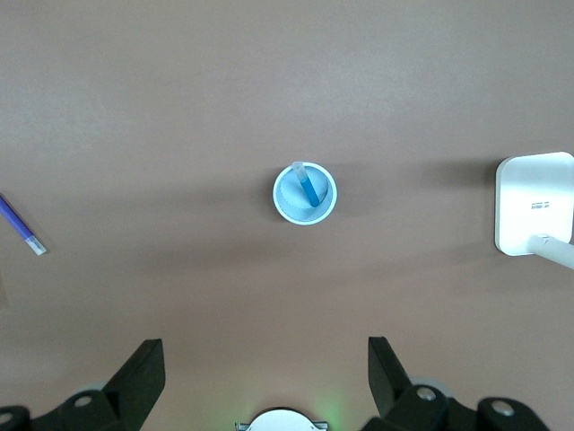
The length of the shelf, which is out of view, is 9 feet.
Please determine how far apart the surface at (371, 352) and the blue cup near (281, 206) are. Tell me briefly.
~0.387 m
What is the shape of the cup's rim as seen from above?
Circular
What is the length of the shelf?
The length of the shelf is 9 feet.
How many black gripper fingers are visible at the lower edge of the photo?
Two
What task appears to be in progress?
The robot appears to be placing pen-like objects into a cup.
